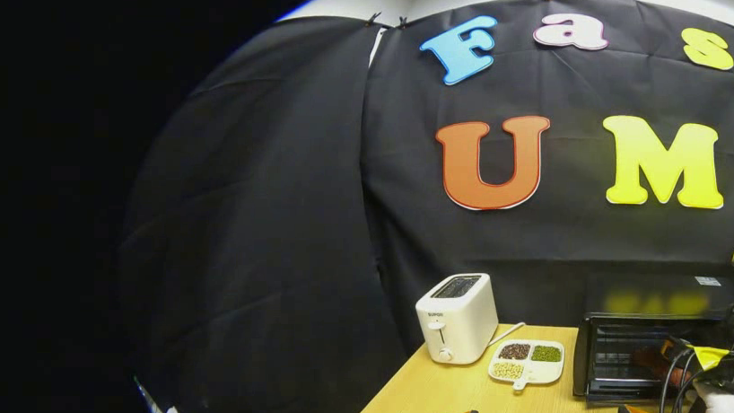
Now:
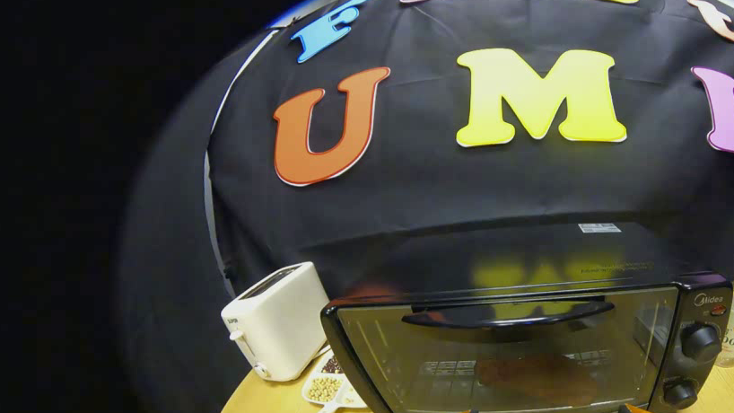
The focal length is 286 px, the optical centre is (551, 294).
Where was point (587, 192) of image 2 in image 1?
[693, 246]
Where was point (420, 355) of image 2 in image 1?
[630, 346]
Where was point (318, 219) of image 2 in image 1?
[484, 239]
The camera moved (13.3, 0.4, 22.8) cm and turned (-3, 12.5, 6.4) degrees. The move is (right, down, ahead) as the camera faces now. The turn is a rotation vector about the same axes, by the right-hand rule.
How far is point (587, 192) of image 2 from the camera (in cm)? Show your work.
Match in image 1: (693, 246)
Lens distortion: too large to triangulate
Depth ≈ 50.5 cm
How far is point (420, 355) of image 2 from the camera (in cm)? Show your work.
Match in image 1: (630, 346)
Lens distortion: too large to triangulate
Depth ≈ 19.6 cm
